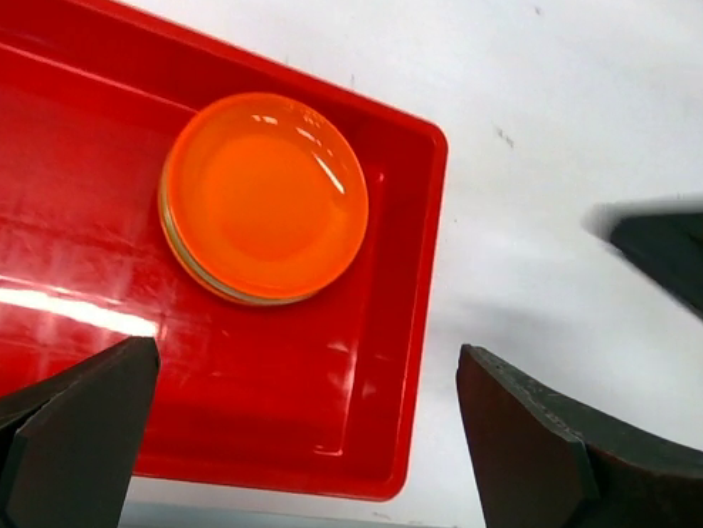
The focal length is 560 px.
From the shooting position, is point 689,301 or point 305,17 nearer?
point 689,301

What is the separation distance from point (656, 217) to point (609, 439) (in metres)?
0.191

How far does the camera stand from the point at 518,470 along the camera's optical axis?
100mm

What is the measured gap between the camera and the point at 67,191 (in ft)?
1.293

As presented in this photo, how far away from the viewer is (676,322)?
65.4 centimetres

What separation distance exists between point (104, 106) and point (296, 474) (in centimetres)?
30.3

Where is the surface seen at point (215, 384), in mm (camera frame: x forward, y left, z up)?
(415, 103, -92)

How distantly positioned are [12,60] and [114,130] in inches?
3.25

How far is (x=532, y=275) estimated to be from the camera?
572 millimetres

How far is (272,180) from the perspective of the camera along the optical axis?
1.335 ft

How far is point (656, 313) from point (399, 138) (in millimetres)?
392

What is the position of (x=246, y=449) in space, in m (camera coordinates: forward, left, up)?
(0.416, 0.080, -0.141)

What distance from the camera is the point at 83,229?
394 mm

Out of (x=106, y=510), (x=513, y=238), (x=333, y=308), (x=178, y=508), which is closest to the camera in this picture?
(x=106, y=510)

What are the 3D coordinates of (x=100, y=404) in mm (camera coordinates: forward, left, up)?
(111, 52, -29)

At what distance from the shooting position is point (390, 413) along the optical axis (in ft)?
1.342

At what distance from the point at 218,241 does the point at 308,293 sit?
0.241 feet

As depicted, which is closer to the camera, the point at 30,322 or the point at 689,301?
the point at 689,301

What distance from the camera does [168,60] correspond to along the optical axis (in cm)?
39.3

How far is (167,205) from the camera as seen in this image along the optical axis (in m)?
0.367

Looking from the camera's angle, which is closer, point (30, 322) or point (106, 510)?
point (106, 510)

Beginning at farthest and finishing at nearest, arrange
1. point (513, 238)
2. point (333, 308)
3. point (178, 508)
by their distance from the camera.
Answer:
point (513, 238) > point (333, 308) > point (178, 508)

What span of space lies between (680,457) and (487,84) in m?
0.563
